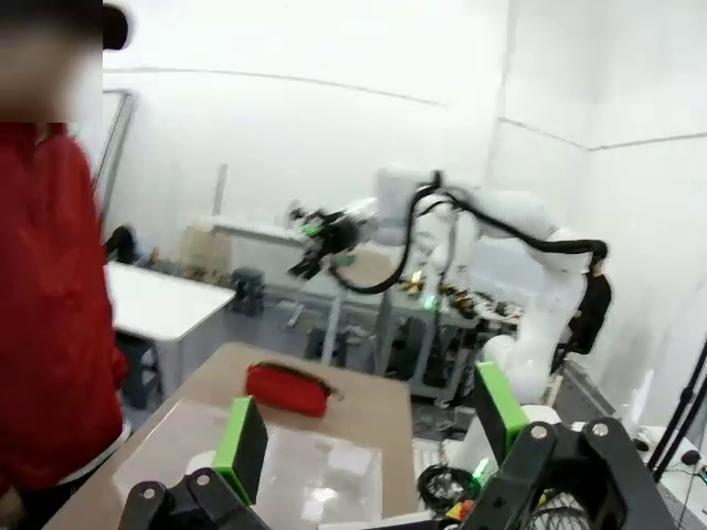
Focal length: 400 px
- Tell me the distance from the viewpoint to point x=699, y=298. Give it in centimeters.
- 218.2 centimeters.
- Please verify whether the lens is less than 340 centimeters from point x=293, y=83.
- No.
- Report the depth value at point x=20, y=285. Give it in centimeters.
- 46.8 centimeters.
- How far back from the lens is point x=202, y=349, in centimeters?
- 304.0 centimeters.
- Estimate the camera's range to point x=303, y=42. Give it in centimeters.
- 416.4 centimeters.
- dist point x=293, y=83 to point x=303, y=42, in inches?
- 21.0 inches.
